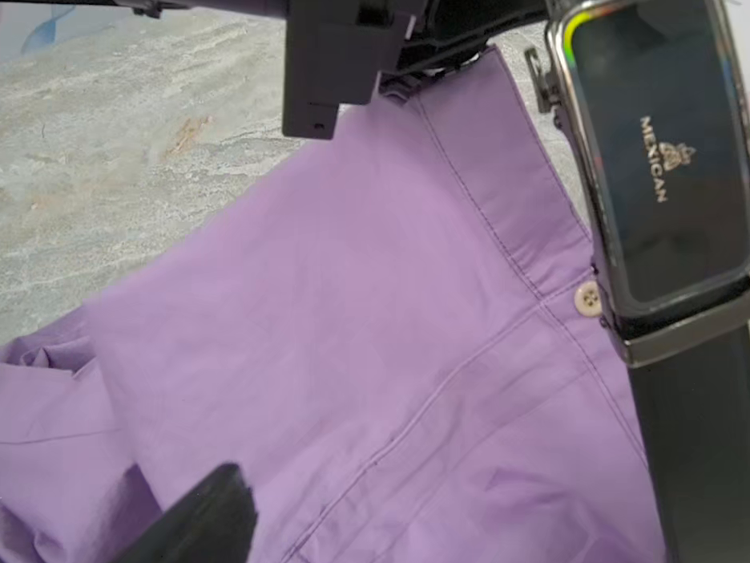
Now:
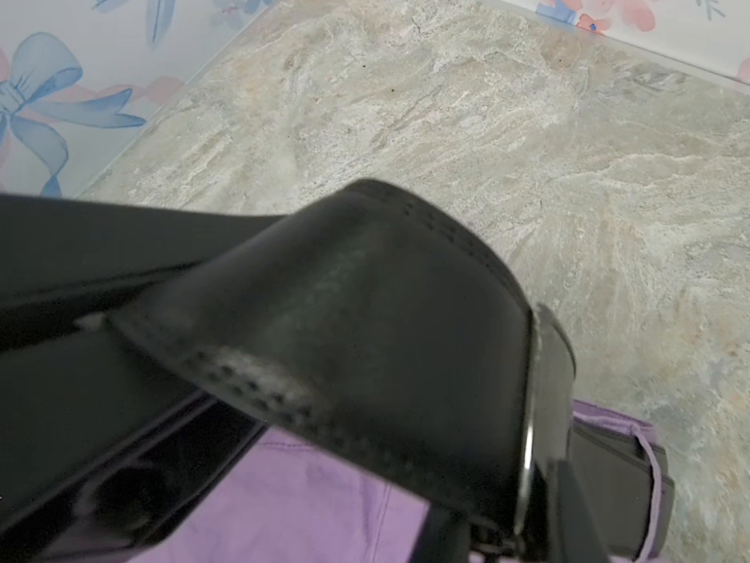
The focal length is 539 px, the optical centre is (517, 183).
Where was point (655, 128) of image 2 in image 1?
hidden
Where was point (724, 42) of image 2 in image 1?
hidden
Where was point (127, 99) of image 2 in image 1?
out of view
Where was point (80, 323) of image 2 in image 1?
moved
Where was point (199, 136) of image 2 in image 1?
[215, 21]
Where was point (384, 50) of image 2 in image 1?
hidden
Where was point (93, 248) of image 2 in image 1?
moved
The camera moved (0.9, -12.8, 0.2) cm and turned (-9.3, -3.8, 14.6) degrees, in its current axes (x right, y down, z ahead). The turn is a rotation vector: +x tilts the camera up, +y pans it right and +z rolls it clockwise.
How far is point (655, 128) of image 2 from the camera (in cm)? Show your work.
Match in image 1: hidden, so can't triangulate
Depth by eye ≈ 51.7 cm
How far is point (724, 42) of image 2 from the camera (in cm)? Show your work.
Match in image 1: hidden, so can't triangulate
Depth by eye ≈ 53.1 cm
